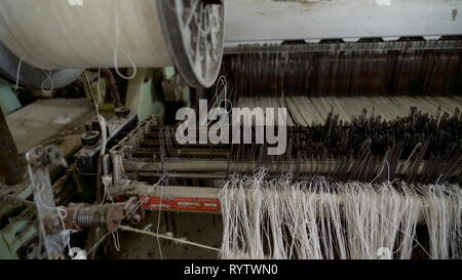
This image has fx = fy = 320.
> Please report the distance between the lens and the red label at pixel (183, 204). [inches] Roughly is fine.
Around 24 inches.
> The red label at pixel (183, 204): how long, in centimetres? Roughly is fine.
Probably 14 centimetres.
